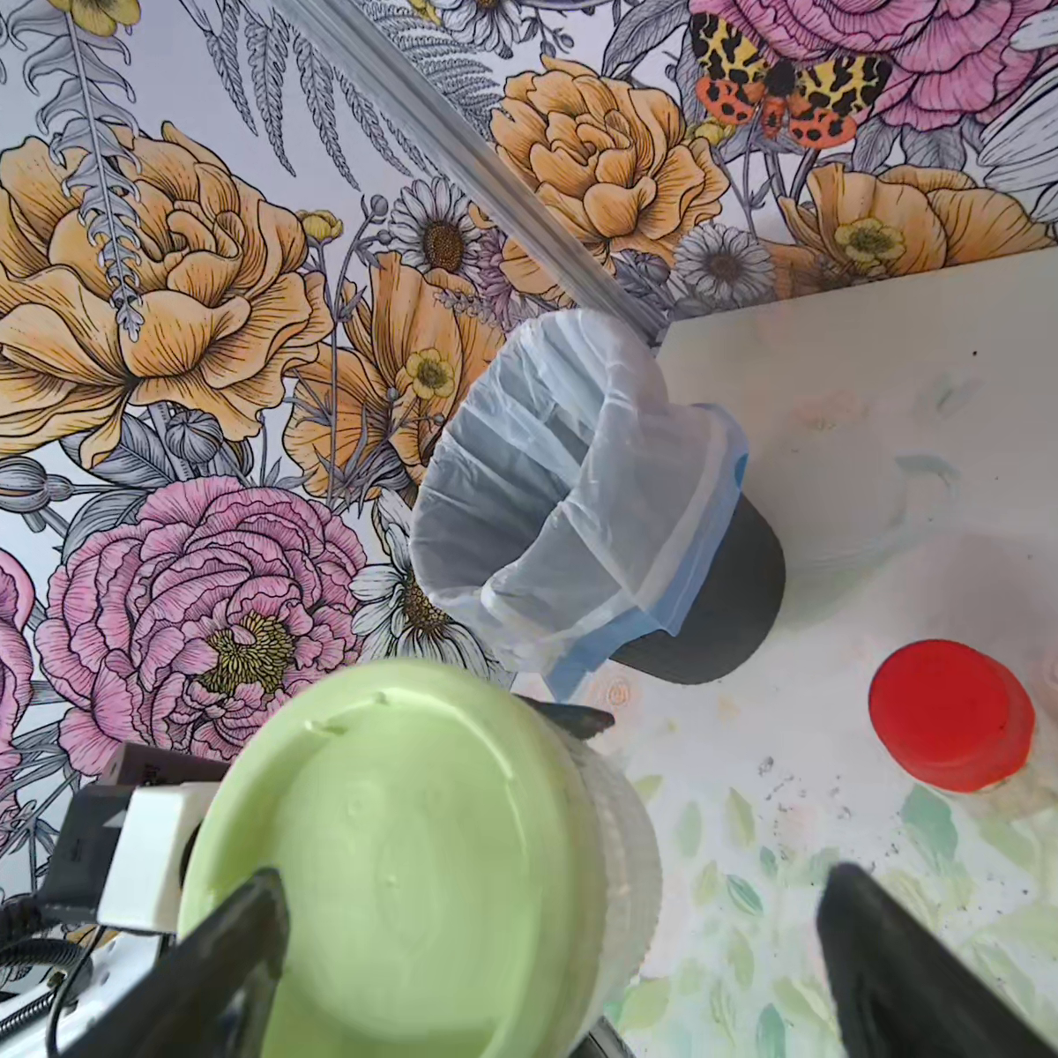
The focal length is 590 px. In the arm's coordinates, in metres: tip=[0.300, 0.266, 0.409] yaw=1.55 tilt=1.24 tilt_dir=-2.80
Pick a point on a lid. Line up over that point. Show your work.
Lid: pixel (420, 844)
Going straight down, the gripper lands at: (556, 891)
Gap right in the image ≈ -0.027 m
Gap up in the image ≈ 0.008 m
Image right, in the arm's axes = (cos(yaw), sin(yaw)) = (cos(1.55), sin(1.55)) = (0.021, 1.000)
Image up, in the arm's axes = (-sin(yaw), cos(yaw)) = (-1.000, 0.021)
Move = gap right × image right + gap up × image up = -0.027 × (0.021, 1.000) + 0.008 × (-1.000, 0.021) = (-0.009, -0.027) m
Goal = tip + move = (0.300, 0.266) + (-0.009, -0.027) = (0.291, 0.239) m
Length of the move = √((-0.009)² + (-0.027)²) = 0.028 m
Lined up already (within 0.02 m)? 0.028 ≥ 0.02, so no
